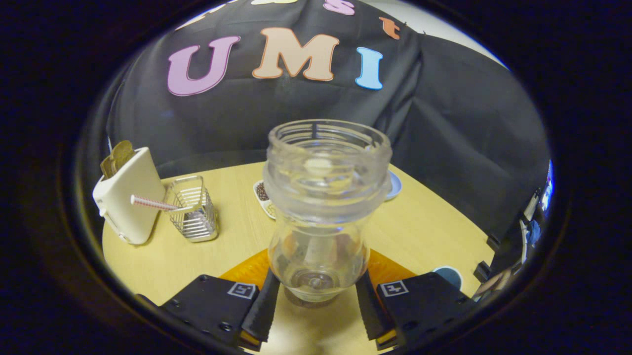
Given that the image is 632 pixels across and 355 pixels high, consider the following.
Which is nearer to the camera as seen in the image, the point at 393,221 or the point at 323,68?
the point at 393,221

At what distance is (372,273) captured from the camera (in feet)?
0.298

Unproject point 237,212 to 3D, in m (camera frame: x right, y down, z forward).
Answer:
(-0.164, 0.064, 0.284)

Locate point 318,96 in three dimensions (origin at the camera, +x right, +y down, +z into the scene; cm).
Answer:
(-1.0, -40.3, 56.1)

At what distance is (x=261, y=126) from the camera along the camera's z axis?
53.4 centimetres

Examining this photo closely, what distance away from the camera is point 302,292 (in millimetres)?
86

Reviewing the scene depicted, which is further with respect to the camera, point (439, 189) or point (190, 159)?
point (439, 189)

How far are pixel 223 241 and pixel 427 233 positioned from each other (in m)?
0.410

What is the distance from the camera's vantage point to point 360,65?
0.537m

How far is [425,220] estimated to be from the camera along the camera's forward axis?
1.095ft

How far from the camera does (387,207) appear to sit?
0.377 meters

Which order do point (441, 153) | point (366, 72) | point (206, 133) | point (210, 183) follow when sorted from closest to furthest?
point (210, 183) → point (206, 133) → point (366, 72) → point (441, 153)

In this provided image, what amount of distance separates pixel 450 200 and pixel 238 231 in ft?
3.455

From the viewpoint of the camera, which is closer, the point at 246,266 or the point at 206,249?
the point at 246,266

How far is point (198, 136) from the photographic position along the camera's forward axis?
1.416ft

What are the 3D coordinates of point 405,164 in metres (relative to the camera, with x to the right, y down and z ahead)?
(0.569, -0.147, 0.981)

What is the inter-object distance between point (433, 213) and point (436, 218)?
0.022 metres

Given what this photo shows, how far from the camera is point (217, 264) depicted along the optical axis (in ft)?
0.587

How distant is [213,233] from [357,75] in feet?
2.726

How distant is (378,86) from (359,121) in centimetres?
26.1

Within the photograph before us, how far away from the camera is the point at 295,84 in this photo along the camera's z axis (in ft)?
1.621

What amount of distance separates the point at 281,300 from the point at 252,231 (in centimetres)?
14.4

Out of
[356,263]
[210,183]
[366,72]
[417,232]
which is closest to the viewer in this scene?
[356,263]
